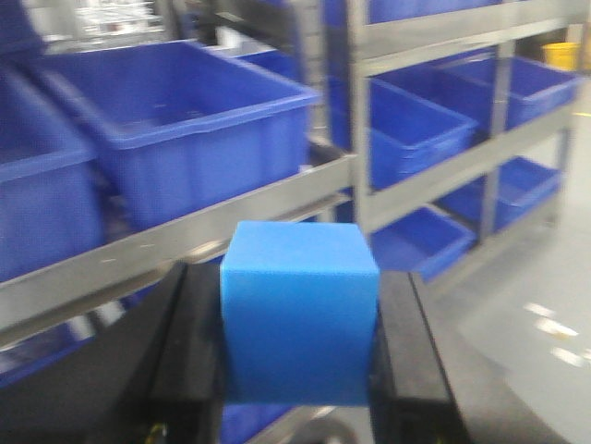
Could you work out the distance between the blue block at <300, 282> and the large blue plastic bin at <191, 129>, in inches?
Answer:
23.6 inches.
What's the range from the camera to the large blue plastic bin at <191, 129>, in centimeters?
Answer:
66.8 centimeters.
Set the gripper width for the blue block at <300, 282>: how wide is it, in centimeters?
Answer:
3.3 centimeters.
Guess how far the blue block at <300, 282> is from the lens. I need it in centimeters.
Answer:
9.8 centimeters.
